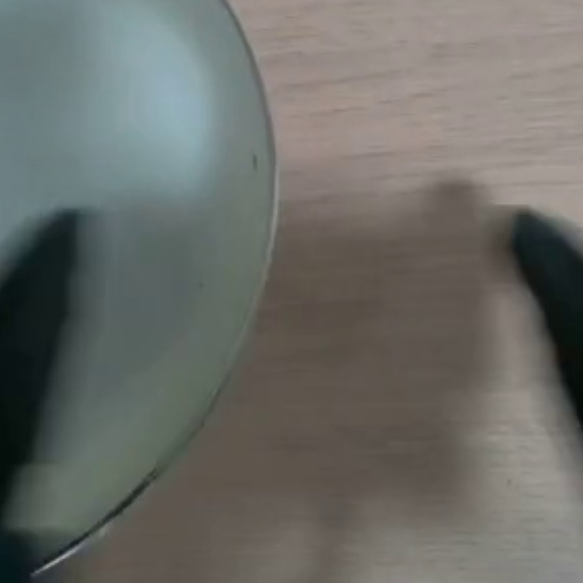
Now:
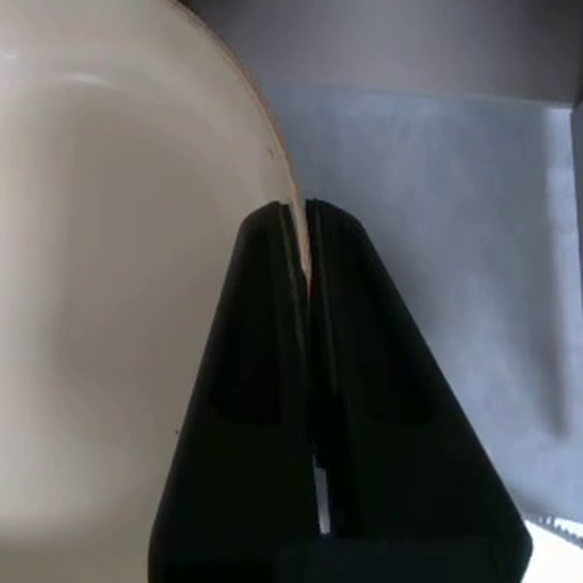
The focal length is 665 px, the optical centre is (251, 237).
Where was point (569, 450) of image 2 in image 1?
out of view
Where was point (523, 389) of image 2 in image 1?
out of view
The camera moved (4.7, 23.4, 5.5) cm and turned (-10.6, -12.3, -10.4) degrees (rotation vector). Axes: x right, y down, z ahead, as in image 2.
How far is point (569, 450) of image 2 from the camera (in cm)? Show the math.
Same point in image 1: out of view, so can't triangulate
Depth ≈ 72.4 cm
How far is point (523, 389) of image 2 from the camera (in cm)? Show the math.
Same point in image 1: out of view, so can't triangulate
Depth ≈ 73.5 cm
